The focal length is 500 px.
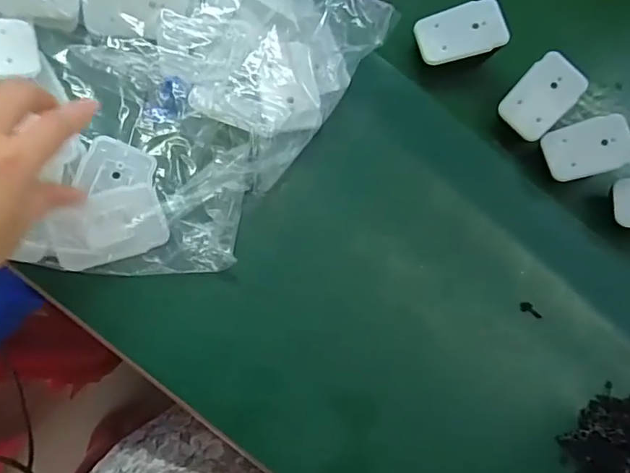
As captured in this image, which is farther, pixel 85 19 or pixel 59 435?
pixel 59 435

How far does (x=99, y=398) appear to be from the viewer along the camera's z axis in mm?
959

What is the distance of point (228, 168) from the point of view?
34.7 centimetres

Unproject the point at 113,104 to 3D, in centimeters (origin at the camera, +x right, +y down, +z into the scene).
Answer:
(-14.2, -9.3, 35.4)

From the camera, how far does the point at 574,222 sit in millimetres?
407

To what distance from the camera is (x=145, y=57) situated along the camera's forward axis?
358 millimetres

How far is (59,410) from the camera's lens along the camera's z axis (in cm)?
93.6

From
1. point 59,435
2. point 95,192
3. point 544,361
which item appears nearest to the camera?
point 95,192

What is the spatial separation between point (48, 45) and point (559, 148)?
15.14 inches

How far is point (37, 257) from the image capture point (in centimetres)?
32.7

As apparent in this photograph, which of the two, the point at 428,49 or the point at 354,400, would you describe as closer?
the point at 354,400

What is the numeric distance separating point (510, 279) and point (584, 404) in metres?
0.11

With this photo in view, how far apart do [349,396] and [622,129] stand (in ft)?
0.96

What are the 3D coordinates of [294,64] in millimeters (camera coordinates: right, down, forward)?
(-15, -127, 369)

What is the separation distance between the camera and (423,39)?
0.39m

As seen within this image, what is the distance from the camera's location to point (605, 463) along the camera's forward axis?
0.35 meters

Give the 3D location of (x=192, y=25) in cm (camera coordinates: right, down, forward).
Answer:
(-8.9, -15.2, 36.1)

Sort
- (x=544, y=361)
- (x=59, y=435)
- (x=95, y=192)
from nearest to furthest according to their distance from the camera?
(x=95, y=192)
(x=544, y=361)
(x=59, y=435)

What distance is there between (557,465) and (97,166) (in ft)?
1.28

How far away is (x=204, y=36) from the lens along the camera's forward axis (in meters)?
0.36

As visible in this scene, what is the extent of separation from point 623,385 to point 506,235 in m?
0.15

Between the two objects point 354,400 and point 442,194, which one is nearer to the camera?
point 354,400

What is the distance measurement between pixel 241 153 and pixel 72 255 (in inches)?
5.10
